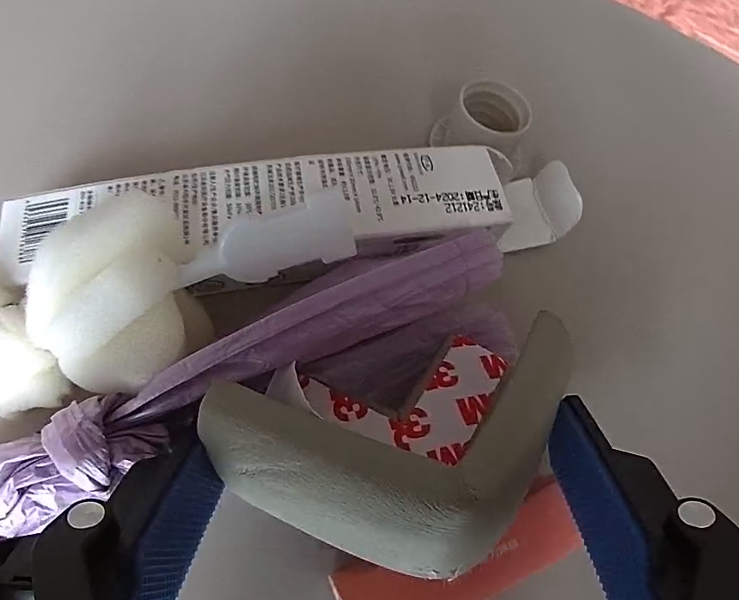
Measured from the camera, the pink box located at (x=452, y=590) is 104 millimeters away.
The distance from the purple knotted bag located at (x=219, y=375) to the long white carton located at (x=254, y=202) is 45 millimeters.
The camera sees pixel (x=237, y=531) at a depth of 121 millimeters.
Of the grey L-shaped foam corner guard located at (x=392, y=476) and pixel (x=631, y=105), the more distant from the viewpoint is pixel (x=631, y=105).
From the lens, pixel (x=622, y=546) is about 73 millimeters away.
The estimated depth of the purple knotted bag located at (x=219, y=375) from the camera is 108 millimeters.
